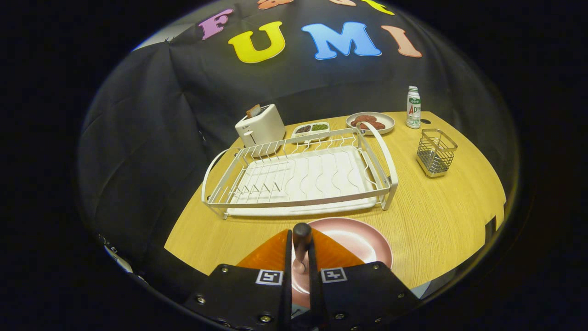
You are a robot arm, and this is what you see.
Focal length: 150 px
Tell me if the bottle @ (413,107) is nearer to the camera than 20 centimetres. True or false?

false

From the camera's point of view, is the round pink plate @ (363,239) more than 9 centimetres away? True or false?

true

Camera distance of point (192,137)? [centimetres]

I'd say 76 centimetres.

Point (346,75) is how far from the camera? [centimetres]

It's roughly 55 centimetres from the lens.

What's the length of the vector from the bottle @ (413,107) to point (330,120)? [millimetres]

My estimate is 394 millimetres.

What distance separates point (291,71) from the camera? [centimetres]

56 centimetres or so.

